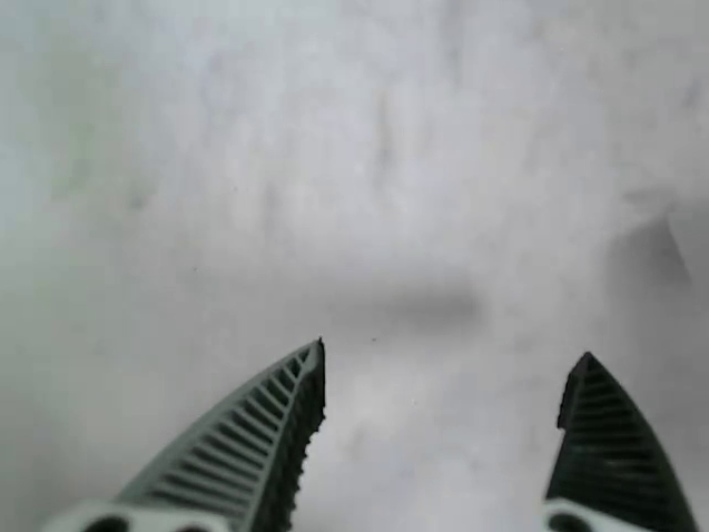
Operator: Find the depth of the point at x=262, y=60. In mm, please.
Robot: Roughly 139 mm from the viewpoint.
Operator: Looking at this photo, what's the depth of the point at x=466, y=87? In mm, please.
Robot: Estimated at 132 mm.
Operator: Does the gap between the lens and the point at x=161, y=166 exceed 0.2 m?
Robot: no
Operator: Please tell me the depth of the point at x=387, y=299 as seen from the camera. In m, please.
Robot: Around 0.142 m.
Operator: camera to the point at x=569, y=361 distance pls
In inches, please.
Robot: About 5.5 in.
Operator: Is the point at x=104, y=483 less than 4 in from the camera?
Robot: no
